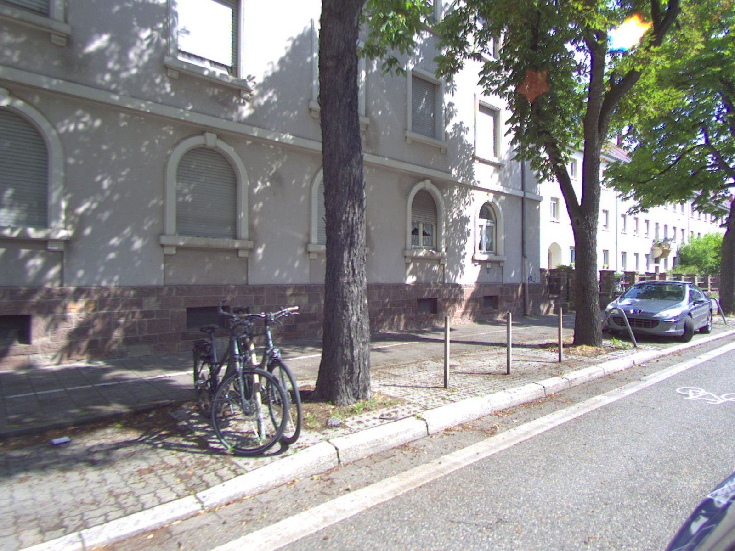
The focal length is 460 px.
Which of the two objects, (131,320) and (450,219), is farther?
(450,219)

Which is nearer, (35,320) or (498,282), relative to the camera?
(35,320)

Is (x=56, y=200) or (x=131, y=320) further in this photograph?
(x=131, y=320)

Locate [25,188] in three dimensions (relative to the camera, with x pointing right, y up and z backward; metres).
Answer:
(-5.03, 1.23, -6.56)

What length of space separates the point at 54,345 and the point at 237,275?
3134 millimetres

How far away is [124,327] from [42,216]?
1997 millimetres

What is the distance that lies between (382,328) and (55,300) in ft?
22.3

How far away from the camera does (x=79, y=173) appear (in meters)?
6.90

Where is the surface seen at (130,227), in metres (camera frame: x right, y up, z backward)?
(-3.91, 0.76, -7.43)

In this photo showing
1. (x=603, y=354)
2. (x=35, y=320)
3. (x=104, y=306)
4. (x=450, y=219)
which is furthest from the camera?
(x=450, y=219)

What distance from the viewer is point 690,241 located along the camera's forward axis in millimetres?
49223

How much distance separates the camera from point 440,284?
12.6m

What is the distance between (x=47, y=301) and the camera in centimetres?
661

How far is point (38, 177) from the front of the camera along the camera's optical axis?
6.67 m

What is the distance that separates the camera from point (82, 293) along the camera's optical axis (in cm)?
690

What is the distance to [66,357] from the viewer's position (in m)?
6.77

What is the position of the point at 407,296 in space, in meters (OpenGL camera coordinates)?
(1.03, -0.53, -11.72)

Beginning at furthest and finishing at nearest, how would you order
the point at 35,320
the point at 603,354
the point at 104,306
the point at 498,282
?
the point at 498,282 → the point at 603,354 → the point at 104,306 → the point at 35,320

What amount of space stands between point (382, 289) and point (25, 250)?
711 cm

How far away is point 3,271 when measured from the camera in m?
6.34

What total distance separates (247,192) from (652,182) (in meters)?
19.8

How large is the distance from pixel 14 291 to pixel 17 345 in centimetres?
73

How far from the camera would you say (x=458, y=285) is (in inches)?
517
